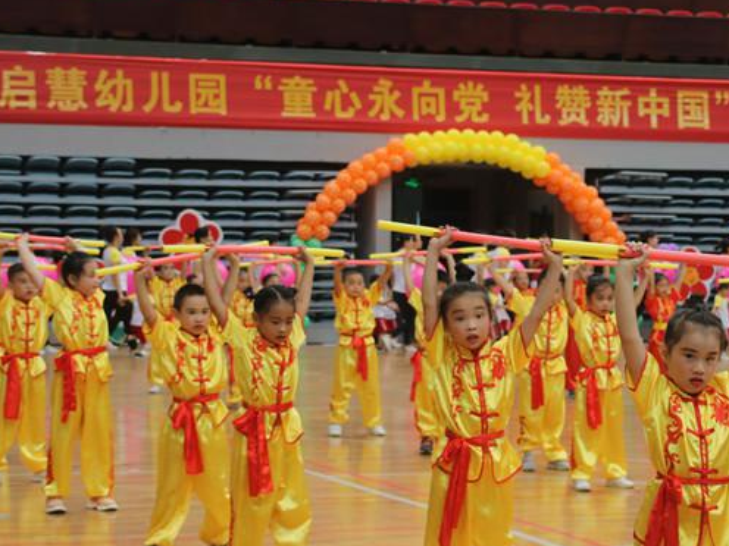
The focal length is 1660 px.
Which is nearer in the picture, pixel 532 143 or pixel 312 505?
pixel 312 505

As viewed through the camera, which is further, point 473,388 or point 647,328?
point 647,328

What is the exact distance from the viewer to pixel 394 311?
23102 mm

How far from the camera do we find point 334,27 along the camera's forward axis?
76.5ft

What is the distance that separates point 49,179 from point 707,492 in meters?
17.5

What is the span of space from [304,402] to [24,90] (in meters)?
6.78

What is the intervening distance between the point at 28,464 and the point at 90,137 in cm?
1079

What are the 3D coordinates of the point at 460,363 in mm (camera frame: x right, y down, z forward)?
(375, 352, 6448)

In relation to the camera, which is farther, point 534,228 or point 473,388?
point 534,228

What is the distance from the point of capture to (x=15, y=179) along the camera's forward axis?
70.9 feet

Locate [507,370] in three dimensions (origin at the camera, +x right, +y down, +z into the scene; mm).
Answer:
(564, 385, 6511)

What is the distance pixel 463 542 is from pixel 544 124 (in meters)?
16.4

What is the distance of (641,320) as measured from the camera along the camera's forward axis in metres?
21.5

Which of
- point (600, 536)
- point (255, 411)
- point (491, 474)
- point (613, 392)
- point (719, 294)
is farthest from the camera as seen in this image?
point (719, 294)

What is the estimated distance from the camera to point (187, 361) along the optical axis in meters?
8.37

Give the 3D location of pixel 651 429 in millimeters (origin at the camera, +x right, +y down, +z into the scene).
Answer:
(913, 497, 5225)

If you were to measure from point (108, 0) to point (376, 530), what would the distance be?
1440 centimetres

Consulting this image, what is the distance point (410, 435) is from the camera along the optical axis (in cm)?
1412

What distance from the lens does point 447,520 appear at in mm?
6253

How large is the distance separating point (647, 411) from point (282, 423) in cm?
255

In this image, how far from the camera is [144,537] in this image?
921 cm

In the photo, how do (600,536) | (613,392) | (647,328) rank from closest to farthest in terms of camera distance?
(600,536) < (613,392) < (647,328)

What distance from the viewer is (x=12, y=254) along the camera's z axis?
1865 centimetres
